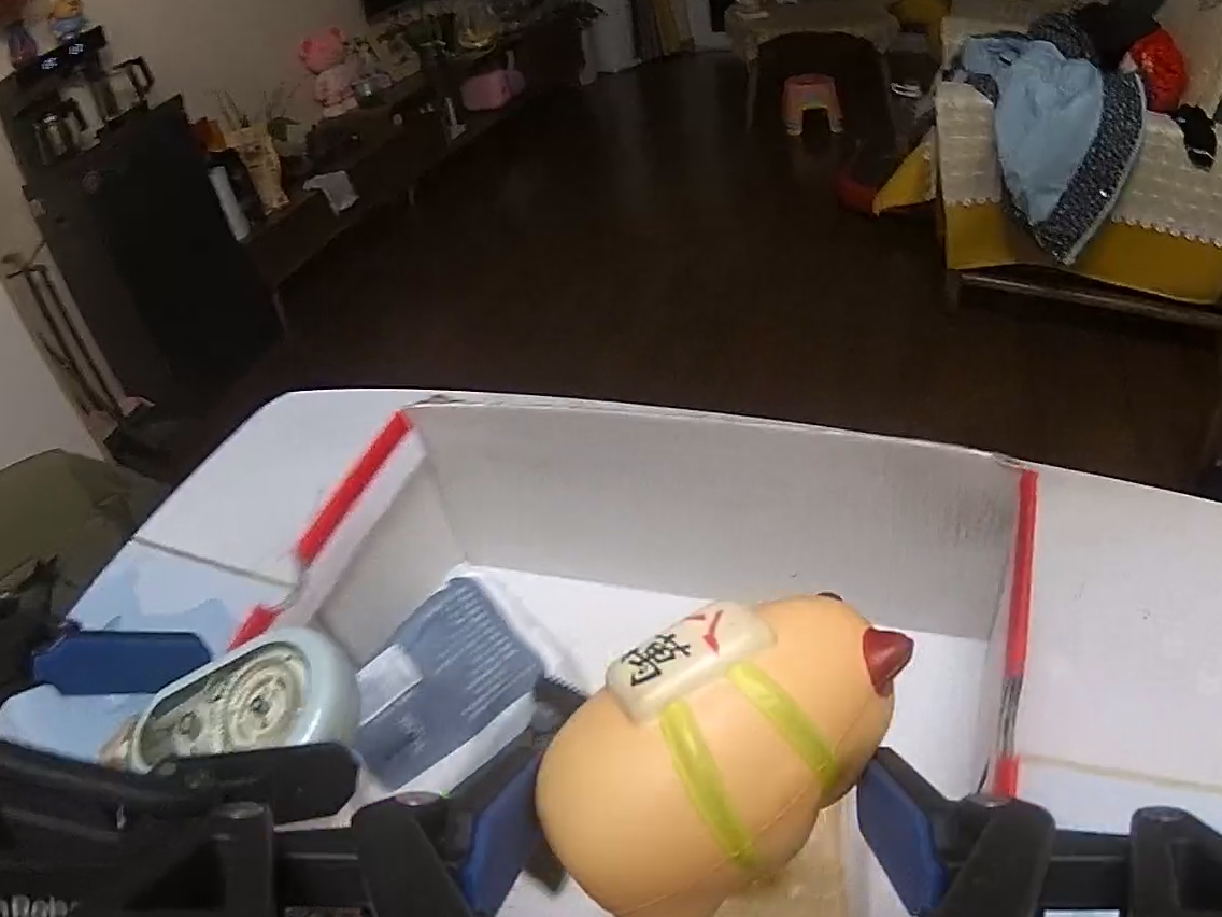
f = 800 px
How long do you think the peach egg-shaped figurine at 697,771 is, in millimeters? 65mm.
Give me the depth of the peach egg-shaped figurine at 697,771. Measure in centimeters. 11.9cm.
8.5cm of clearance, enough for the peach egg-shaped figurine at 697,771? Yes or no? Yes.
